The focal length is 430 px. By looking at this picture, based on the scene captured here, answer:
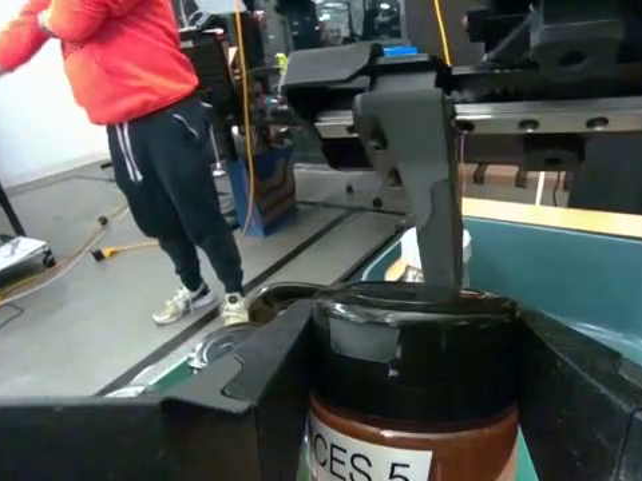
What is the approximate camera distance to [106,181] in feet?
14.000

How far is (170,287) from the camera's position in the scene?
7.534 feet

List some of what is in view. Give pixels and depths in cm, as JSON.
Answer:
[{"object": "spice jar", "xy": [412, 389], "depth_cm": 7.4}]

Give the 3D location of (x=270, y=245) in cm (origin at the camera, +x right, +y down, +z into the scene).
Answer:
(-29.4, 2.9, 262.6)

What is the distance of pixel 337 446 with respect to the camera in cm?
8.0

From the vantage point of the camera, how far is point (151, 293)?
2.266 meters

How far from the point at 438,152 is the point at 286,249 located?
7.947ft

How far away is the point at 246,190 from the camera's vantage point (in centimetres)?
269.6

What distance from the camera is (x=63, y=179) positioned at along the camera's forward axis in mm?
4489

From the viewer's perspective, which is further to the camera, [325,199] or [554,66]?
[325,199]

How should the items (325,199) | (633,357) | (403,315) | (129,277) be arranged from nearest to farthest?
(403,315), (633,357), (129,277), (325,199)

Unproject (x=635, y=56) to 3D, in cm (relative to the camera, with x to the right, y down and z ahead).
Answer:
(9.1, -5.3, 11.8)

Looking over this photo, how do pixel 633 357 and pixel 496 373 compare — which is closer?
pixel 496 373

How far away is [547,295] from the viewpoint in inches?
13.70

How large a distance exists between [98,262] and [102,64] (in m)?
1.642

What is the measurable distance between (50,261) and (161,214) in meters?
1.527

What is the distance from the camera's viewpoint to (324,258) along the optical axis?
2.365 m

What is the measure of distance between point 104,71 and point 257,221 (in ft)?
4.805
